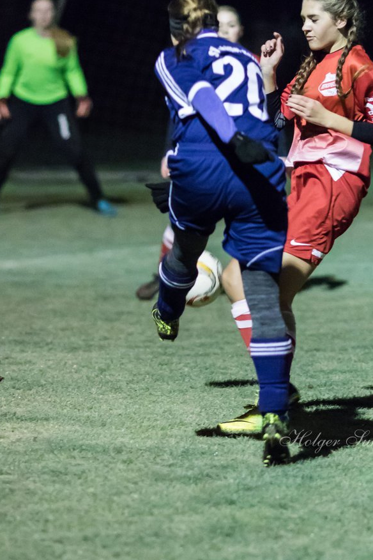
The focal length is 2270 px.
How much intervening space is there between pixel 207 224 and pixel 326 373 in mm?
2628

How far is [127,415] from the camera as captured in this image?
30.4 feet

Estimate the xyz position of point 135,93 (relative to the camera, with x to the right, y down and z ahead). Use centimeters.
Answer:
(-82, -300, 3661)

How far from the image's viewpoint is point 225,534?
659 cm

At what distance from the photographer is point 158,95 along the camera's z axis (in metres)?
37.9

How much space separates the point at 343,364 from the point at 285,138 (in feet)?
103

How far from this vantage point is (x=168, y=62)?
803cm

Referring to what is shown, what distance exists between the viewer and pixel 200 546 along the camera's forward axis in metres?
6.41

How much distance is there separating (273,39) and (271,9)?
165ft

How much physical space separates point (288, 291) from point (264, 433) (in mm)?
1267

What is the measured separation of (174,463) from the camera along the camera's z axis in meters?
7.98

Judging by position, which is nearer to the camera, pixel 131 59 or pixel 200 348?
pixel 200 348

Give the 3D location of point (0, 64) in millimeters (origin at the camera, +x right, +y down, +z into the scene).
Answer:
(-4325, -5007, 52711)

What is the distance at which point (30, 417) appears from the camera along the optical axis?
30.4 ft

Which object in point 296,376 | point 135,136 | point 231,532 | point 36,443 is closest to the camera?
point 231,532

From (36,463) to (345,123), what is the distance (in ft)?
5.80

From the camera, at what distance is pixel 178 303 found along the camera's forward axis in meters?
9.25

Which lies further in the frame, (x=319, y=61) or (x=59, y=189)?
(x=59, y=189)

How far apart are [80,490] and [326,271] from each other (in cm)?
976

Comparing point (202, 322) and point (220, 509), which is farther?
point (202, 322)

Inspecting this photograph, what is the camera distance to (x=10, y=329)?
1293 cm

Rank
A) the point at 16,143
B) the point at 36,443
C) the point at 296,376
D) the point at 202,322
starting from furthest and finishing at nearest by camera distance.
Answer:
the point at 16,143
the point at 202,322
the point at 296,376
the point at 36,443

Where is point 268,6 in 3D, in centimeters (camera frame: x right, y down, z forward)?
(215, -717, 5936)
